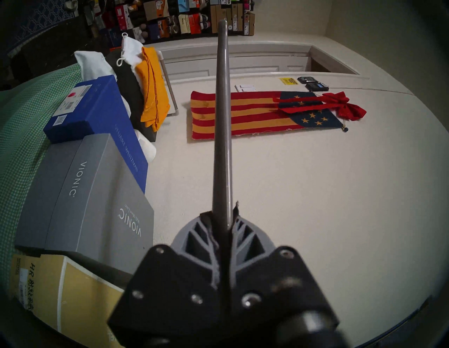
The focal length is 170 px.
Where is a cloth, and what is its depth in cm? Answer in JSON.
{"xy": [156, 106], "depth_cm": 55.2}
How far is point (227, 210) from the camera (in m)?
0.118
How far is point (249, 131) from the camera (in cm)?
73.4
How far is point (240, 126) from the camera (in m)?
0.758
